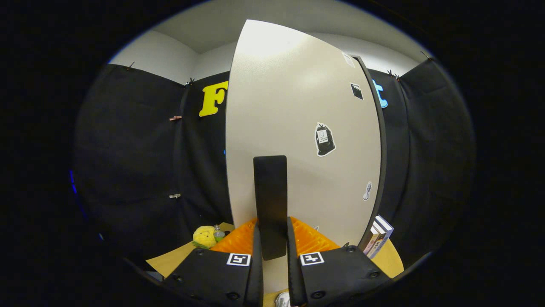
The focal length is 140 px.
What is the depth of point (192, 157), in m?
0.912
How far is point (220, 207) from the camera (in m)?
0.885
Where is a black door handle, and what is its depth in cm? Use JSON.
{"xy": [270, 200], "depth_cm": 11.4}
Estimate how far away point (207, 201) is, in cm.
90.0
